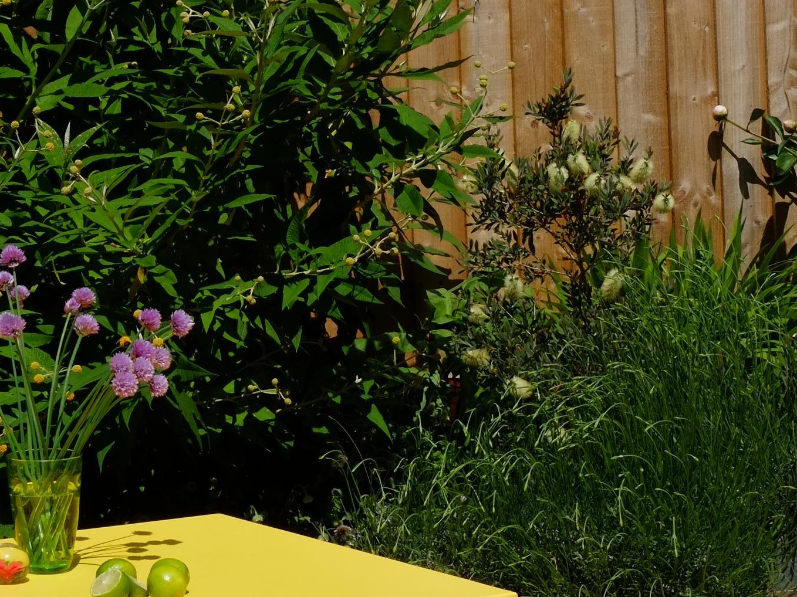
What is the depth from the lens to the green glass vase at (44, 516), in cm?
238.7
